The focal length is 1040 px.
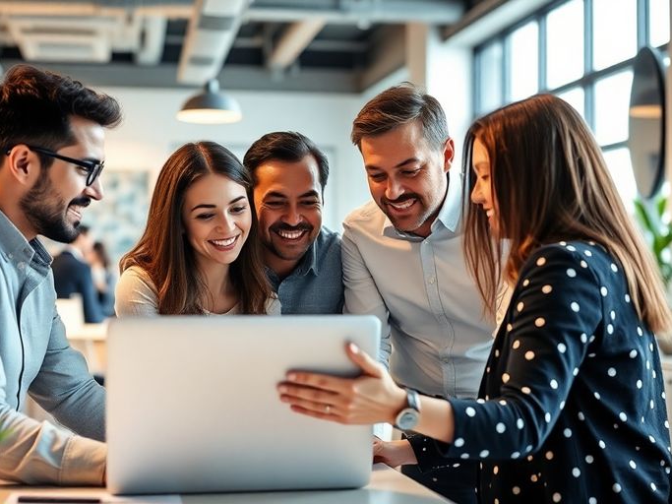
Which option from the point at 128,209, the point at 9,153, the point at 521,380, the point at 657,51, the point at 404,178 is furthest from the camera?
the point at 128,209

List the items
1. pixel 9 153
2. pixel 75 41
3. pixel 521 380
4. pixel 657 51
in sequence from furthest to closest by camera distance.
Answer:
pixel 75 41 > pixel 657 51 > pixel 9 153 > pixel 521 380

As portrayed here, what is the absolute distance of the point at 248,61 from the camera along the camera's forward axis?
34.4ft

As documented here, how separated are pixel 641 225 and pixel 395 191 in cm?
293

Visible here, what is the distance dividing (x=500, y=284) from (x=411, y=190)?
0.99ft

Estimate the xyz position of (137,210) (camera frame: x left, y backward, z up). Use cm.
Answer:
(196, -1019, 41)

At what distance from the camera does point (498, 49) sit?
321 inches

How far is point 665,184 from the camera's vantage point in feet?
17.8

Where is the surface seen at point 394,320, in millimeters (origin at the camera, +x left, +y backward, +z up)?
(-146, -2621, -173)

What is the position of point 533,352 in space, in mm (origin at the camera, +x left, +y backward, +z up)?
(-282, -1485, -144)

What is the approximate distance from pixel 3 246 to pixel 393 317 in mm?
1062

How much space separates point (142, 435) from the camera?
1.49 m

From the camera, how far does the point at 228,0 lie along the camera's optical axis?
6268mm

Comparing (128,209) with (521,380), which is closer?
(521,380)

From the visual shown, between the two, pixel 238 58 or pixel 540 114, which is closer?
pixel 540 114

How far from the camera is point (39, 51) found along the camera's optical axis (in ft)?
28.0

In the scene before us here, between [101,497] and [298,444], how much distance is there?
0.31m

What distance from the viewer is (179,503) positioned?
4.99ft

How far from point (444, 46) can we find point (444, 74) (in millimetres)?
222

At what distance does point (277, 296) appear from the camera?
2.49 metres

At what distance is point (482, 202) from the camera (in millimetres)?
1760

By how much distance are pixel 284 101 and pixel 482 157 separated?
9.00 m

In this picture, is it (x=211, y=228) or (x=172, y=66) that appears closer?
(x=211, y=228)
